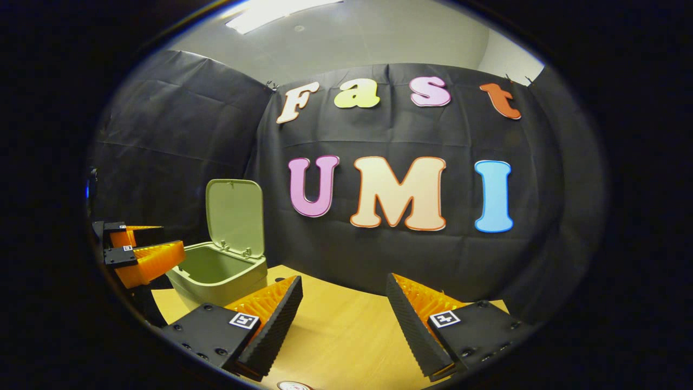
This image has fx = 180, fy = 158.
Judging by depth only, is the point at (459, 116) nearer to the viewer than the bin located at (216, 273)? no
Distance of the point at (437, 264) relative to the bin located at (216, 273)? ~70.4 centimeters
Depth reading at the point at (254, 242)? ~33.3 centimeters
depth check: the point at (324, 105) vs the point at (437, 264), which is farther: the point at (324, 105)
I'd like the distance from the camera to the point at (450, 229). ~53.6 centimeters
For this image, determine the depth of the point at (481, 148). ~47.5 centimeters
